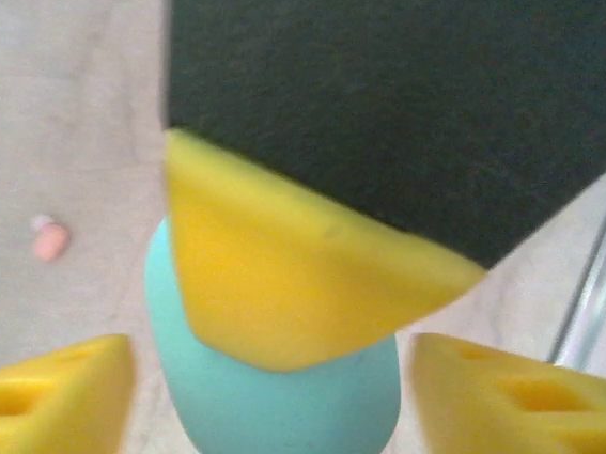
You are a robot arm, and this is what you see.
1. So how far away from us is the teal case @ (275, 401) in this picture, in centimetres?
I'd estimate 7.0 centimetres.
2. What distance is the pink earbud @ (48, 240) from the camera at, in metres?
Roughly 0.238 metres from the viewpoint.
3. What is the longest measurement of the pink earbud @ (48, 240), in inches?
It's 1.0 inches long.
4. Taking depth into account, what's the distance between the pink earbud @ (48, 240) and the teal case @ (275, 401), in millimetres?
approx 211 millimetres
